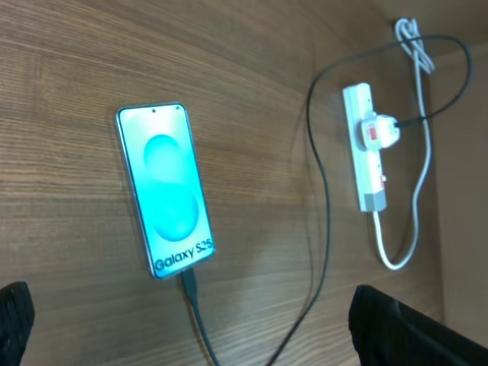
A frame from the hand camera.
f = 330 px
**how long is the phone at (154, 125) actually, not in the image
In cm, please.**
14.6 cm

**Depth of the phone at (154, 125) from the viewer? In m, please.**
0.280 m

